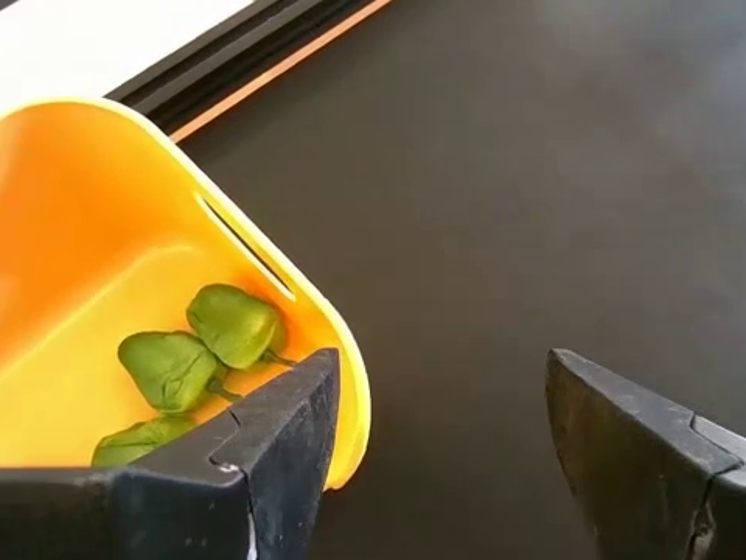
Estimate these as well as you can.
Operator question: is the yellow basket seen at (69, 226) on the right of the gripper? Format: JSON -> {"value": false}
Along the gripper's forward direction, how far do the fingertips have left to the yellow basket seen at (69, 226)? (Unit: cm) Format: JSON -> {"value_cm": 8.7}
